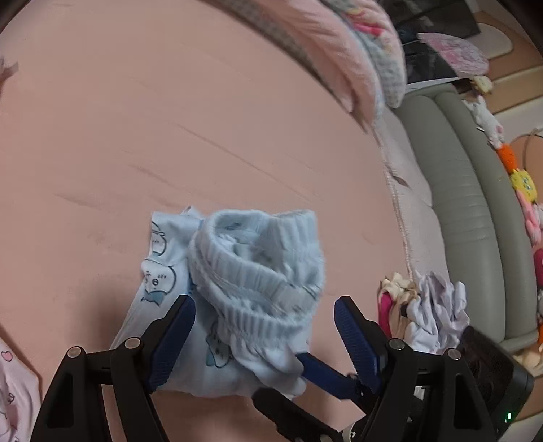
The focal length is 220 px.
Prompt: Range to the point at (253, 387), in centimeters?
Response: Around 12 cm.

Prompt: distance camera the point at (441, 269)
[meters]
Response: Maybe 0.66 m.

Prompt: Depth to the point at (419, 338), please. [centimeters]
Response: Somewhere near 25 cm.

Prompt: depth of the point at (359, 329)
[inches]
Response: It's roughly 3 in from the lens.

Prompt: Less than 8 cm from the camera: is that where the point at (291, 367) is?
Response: nope

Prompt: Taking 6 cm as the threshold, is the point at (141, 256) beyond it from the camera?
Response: yep

